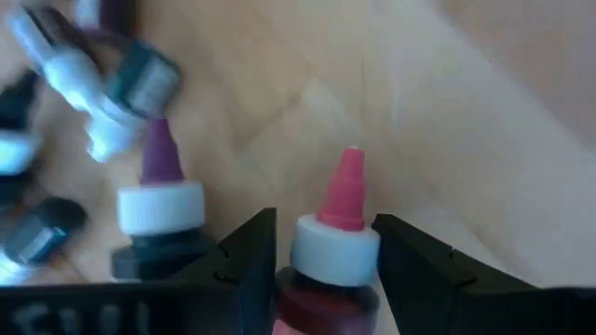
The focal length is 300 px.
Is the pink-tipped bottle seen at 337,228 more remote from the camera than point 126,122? no
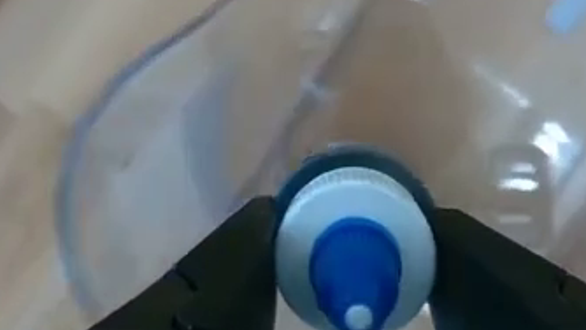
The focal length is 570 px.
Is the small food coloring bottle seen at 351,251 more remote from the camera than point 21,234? no
